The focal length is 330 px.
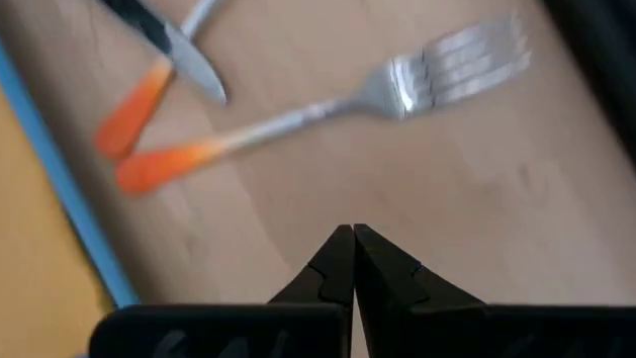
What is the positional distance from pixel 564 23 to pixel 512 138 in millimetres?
49

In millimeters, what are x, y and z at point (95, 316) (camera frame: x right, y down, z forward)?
(-119, 73, 173)

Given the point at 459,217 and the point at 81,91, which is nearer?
the point at 459,217

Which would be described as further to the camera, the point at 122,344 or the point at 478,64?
the point at 478,64

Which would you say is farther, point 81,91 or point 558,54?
point 81,91

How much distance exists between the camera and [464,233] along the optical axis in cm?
14.8

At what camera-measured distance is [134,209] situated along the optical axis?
0.180 metres

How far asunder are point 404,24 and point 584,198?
4.28 inches

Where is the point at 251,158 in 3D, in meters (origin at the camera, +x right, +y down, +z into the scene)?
(-0.034, -0.010, 0.165)

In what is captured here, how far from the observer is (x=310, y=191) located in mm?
161

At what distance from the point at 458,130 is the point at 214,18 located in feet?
0.428

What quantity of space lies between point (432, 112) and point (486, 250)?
6.7 centimetres

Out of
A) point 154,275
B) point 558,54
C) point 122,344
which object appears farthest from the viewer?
point 154,275

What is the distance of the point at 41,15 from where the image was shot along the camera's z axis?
0.599 ft

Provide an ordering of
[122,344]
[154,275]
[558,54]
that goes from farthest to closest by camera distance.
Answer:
[154,275]
[558,54]
[122,344]

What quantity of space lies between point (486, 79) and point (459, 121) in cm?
2.1

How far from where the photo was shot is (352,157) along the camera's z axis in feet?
0.512

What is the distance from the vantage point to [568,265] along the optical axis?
141 millimetres

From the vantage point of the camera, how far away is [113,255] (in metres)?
0.168

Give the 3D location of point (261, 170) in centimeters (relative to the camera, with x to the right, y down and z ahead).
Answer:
(-2.8, -0.4, 16.5)

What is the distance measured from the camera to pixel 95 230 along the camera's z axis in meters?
0.166

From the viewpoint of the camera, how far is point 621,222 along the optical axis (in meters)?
0.136

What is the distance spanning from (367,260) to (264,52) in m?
0.121
